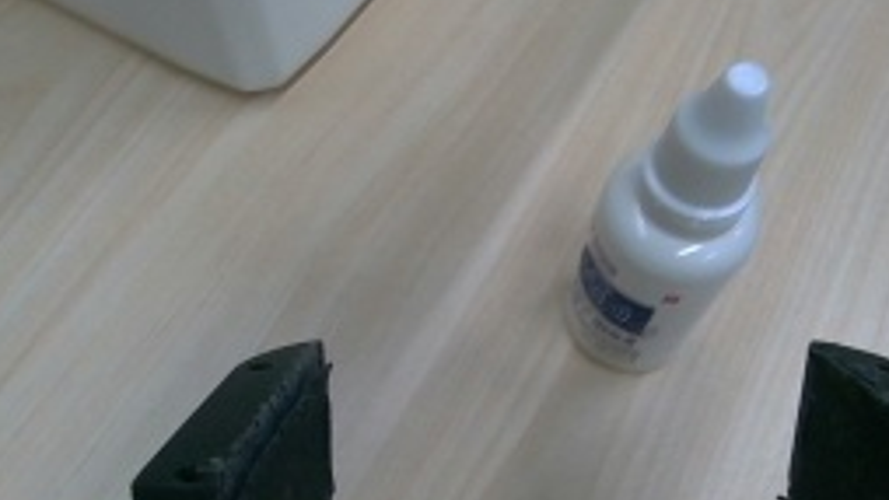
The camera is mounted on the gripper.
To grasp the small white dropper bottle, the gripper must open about three centimetres.
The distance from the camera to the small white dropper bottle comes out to fourteen centimetres.
